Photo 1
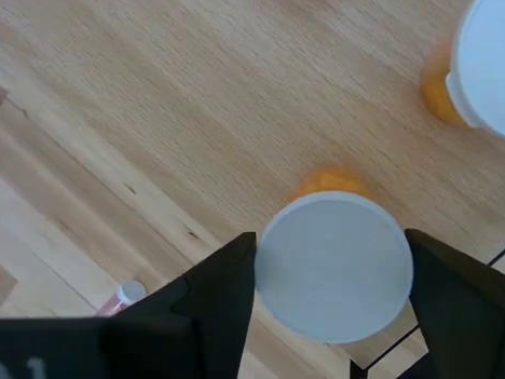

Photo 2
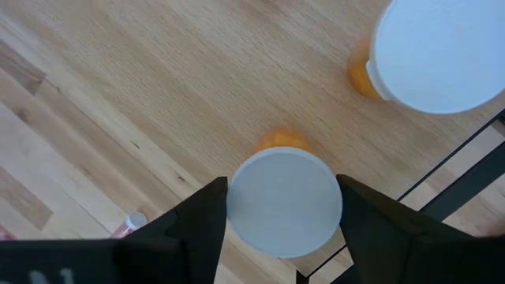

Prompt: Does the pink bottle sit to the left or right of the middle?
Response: left

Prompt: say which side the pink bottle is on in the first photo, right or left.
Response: left

